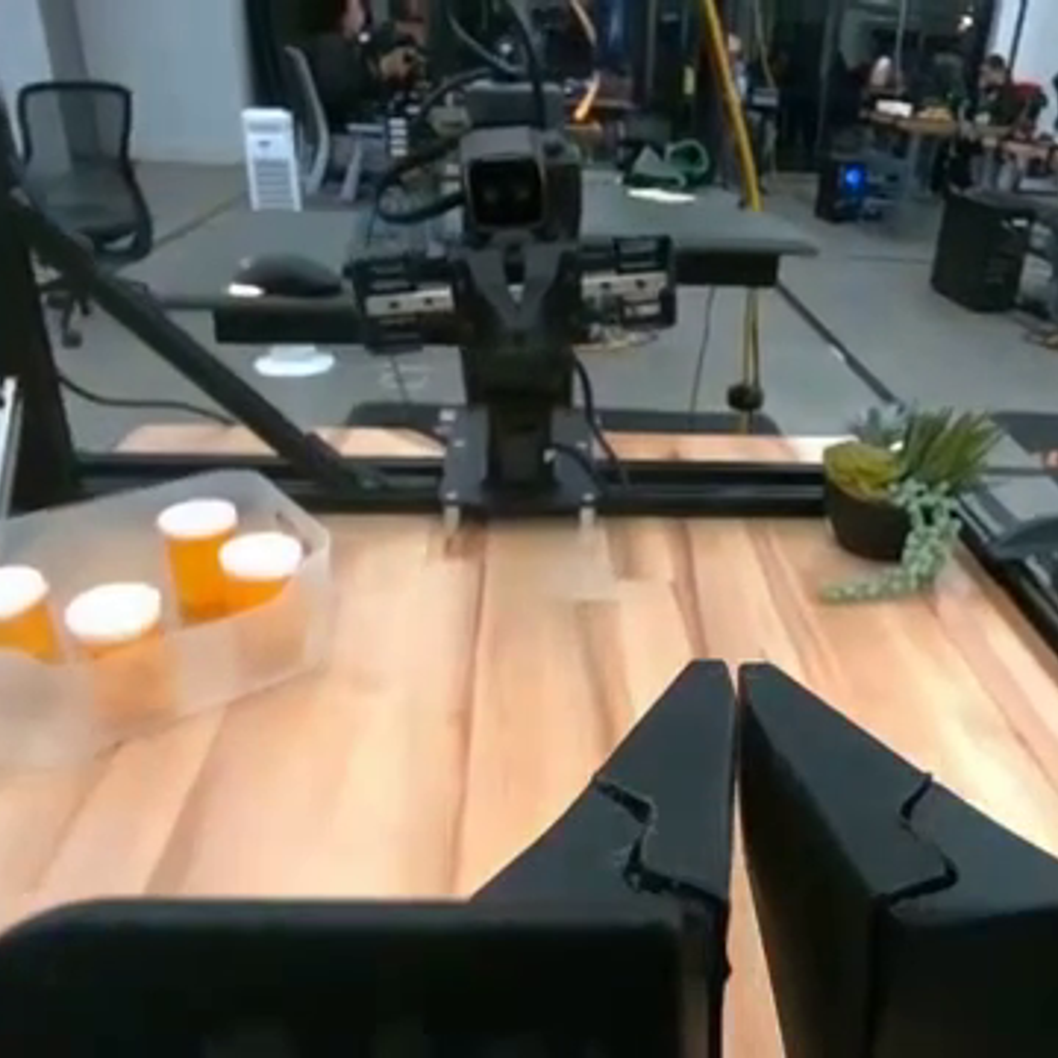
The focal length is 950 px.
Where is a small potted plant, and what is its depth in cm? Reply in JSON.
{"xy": [897, 471], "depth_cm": 71.8}
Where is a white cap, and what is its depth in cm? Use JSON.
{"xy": [7, 589], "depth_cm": 50.0}
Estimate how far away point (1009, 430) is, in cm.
350.4
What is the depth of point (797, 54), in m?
5.507
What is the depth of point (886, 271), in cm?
569.2
